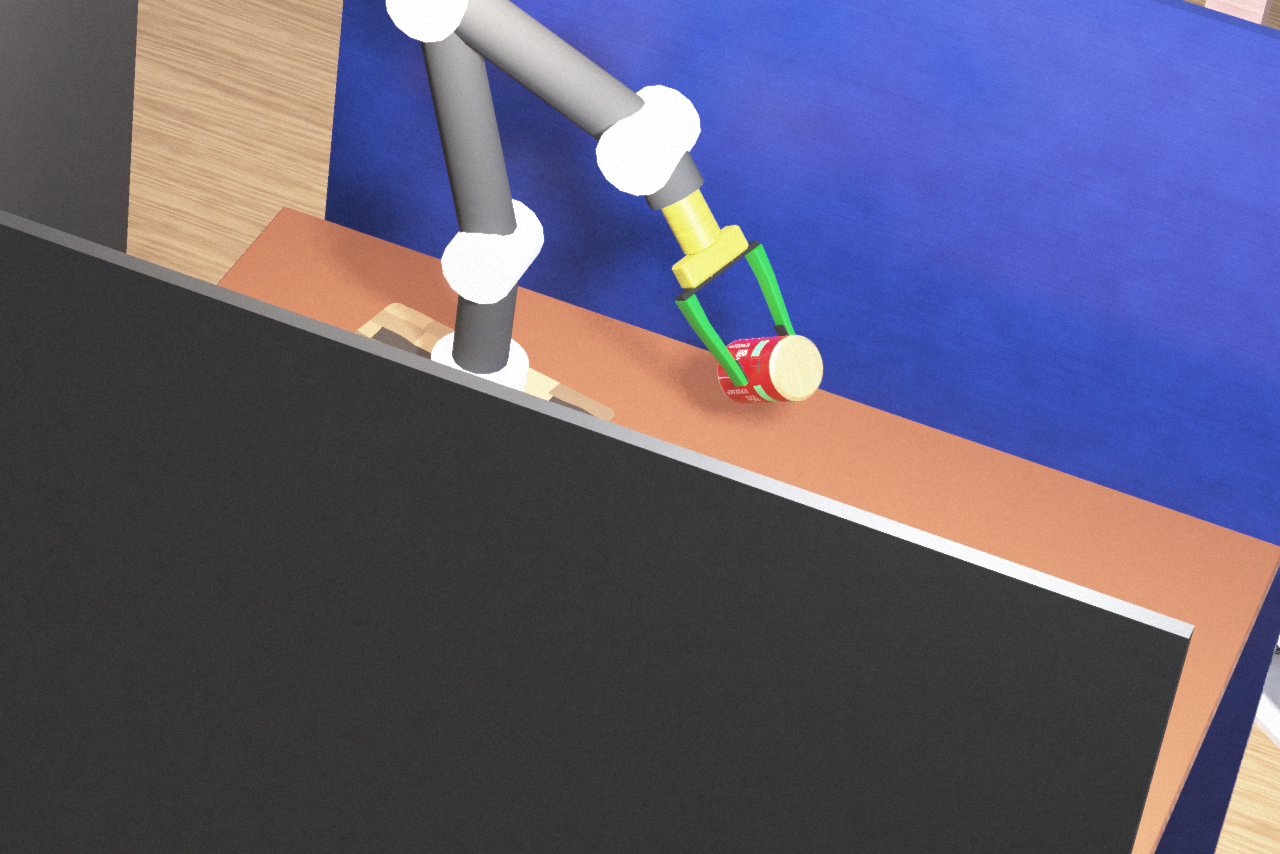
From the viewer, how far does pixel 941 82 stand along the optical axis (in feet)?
15.20

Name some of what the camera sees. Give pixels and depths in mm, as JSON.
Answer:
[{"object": "can", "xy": [774, 369], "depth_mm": 4443}]

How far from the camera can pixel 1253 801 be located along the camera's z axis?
5620 mm

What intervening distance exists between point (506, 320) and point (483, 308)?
0.04 m

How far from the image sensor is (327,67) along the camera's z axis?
675.8cm

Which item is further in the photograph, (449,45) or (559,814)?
(449,45)

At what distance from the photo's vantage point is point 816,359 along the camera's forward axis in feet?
14.68

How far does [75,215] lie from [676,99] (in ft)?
2.82

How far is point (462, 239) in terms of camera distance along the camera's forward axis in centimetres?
451.3

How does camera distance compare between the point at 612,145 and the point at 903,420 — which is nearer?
the point at 612,145

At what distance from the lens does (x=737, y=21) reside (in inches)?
184.79

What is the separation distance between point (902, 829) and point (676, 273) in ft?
2.72

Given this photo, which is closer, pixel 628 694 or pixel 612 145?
pixel 628 694

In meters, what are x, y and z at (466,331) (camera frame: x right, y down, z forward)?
(-0.200, -0.110, 4.607)

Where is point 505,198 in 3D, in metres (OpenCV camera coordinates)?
(-0.152, -0.258, 4.509)

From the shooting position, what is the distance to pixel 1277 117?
448.9cm

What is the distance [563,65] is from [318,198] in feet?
7.01

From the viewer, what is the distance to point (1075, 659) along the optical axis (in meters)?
3.67
